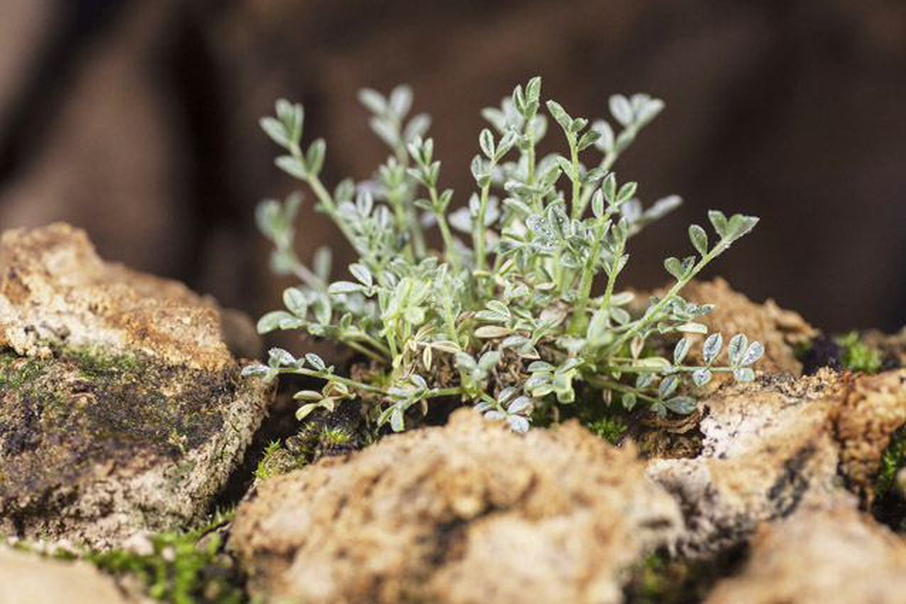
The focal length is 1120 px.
Camera distance of point [365, 502] in centimetres? Number only. 19.0
Guess how far the limestone rock at pixel [754, 459] is from the lens. Give it in centimetres. Number only. 20.4
What's the distance from my viewpoint to the rock at pixel [751, 324] in centimetres? Number only. 25.5
Report the depth value at point [237, 432]. Give it in centimetres. Number only. 22.8
distance from the limestone rock at pixel [754, 459] to the rock at pixel [751, 324] in centimetres? Number only. 5.8
